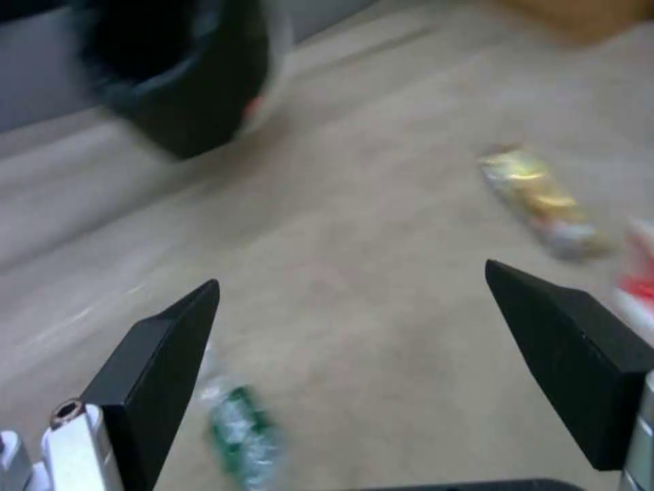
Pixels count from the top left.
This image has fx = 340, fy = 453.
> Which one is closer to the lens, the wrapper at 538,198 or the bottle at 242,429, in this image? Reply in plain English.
Looking at the wrapper at 538,198 and the bottle at 242,429, the camera sits closer to the bottle.
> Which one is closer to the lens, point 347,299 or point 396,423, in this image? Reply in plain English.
Looking at point 347,299 and point 396,423, the camera sits closer to point 396,423.
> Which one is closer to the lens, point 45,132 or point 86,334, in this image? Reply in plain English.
Looking at point 45,132 and point 86,334, the camera sits closer to point 86,334.
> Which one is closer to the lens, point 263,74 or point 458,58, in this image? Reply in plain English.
Looking at point 263,74 and point 458,58, the camera sits closer to point 263,74.
